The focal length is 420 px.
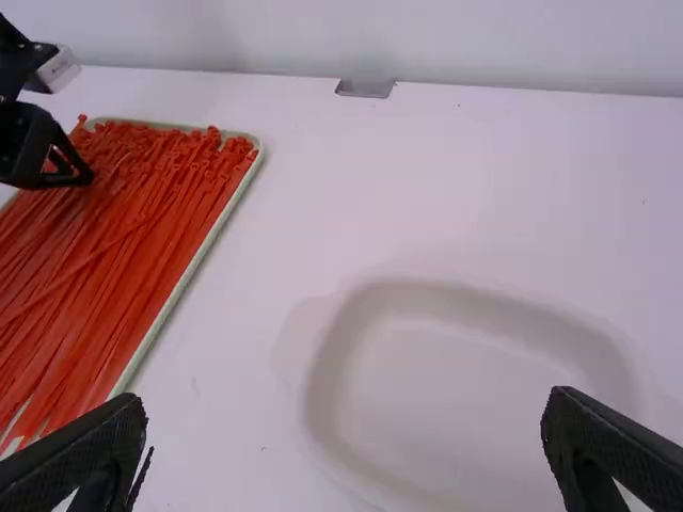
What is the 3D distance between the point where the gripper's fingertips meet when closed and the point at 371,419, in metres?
0.19

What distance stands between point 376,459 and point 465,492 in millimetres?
55

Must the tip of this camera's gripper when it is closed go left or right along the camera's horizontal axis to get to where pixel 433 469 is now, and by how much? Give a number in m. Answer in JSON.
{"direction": "right", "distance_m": 0.054}

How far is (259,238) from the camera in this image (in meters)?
0.38

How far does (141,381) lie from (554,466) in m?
0.31

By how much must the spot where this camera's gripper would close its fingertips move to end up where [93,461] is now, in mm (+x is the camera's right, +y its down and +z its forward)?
(-46, 2, -19)

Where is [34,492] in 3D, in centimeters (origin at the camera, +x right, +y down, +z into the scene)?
(-4.7, 3.5, 6.3)

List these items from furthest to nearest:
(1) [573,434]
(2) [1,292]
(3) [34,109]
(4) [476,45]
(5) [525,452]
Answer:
(4) [476,45]
(2) [1,292]
(3) [34,109]
(5) [525,452]
(1) [573,434]

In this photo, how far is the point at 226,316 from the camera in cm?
33.9

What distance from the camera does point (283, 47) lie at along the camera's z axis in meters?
0.51

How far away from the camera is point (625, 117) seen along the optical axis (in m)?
0.39

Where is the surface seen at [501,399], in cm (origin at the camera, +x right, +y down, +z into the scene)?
(10.2, 8.9, 26.8)

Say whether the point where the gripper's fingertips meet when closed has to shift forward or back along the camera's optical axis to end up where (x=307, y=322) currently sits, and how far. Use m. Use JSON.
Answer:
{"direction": "forward", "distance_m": 0.183}

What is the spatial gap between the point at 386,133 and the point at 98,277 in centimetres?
30.5

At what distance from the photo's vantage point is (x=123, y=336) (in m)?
0.33

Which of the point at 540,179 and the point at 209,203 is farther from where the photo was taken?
the point at 209,203

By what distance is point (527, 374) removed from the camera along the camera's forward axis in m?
0.27

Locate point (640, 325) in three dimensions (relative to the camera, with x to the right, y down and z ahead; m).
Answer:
(0.201, 0.044, 0.280)

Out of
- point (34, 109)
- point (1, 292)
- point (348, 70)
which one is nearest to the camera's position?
point (34, 109)

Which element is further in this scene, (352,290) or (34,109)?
(34,109)

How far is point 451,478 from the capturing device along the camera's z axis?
9.74 inches

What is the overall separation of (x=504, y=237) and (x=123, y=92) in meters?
0.52

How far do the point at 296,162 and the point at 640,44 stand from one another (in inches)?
13.34

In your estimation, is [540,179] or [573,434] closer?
[573,434]

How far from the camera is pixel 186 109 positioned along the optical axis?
0.51 m

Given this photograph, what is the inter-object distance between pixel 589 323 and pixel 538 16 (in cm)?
30.6

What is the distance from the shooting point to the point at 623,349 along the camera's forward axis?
0.24 meters
